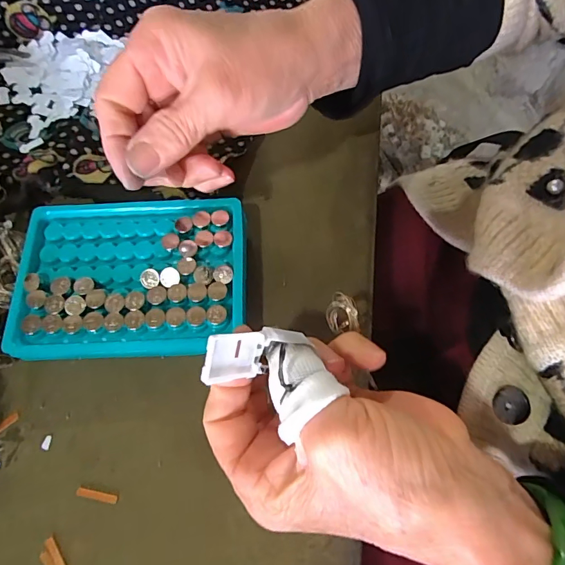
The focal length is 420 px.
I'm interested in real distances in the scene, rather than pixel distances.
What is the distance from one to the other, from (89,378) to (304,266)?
0.148 meters

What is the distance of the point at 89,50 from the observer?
1.095 ft

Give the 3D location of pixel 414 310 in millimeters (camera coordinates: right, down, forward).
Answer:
(111, 24, 352)

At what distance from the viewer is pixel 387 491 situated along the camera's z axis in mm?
141

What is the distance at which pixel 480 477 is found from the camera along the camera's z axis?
0.159 meters

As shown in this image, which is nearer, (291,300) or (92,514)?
(92,514)

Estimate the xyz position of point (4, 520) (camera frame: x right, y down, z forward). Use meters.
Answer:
(-0.144, 0.123, 0.217)

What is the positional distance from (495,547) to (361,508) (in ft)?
0.163

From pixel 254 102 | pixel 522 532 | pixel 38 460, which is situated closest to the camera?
pixel 522 532

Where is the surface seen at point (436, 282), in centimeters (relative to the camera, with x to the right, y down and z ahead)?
(12.3, 0.0, 33.4)

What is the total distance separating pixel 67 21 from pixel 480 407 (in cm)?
42.4

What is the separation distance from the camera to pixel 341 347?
0.198 m

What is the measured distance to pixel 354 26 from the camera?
8.90 inches

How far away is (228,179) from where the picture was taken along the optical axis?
24.3 cm

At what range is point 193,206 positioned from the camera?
0.267 m

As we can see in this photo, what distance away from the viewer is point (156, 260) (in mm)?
255

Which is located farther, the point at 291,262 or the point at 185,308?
the point at 291,262

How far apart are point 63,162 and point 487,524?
314mm

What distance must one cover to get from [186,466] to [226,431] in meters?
0.069

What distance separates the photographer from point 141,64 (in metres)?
0.196

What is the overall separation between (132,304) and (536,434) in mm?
243

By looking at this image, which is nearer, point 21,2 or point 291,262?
point 291,262

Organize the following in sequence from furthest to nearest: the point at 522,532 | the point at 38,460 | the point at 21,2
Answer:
the point at 21,2
the point at 38,460
the point at 522,532
